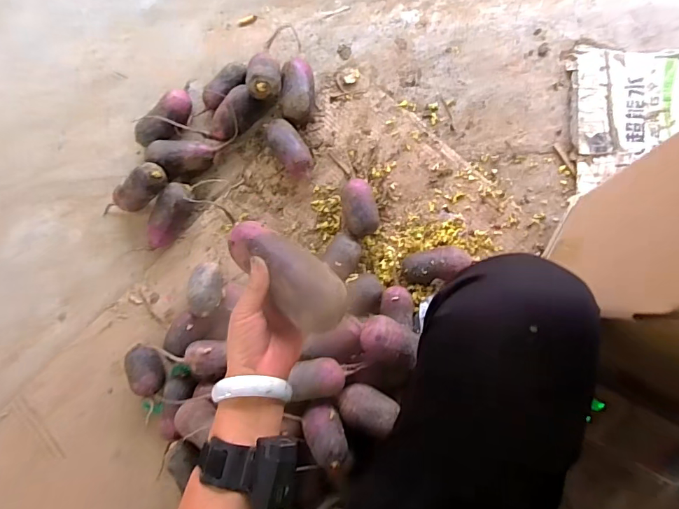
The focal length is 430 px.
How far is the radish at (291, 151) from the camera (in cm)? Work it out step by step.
Edges: (270, 121), (307, 174)
Actual span ≈ 11.8 cm
Apparent span = √((307 - 270)² + (174 - 121)²) = 65 px
Distance = focal length × actual span / apparent span = 430 × 11.8 / 65 = 78.1 cm
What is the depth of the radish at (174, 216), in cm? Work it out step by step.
Edges: (182, 183), (153, 249)
Actual span ≈ 13.8 cm
Apparent span = √((182 - 153)² + (249 - 183)²) = 72 px
Distance = focal length × actual span / apparent span = 430 × 13.8 / 72 = 82.4 cm
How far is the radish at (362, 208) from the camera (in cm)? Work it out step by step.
Edges: (351, 178), (362, 238)
Actual span ≈ 10.6 cm
Apparent span = √((362 - 351)² + (238 - 178)²) = 61 px
Distance = focal length × actual span / apparent span = 430 × 10.6 / 61 = 74.7 cm
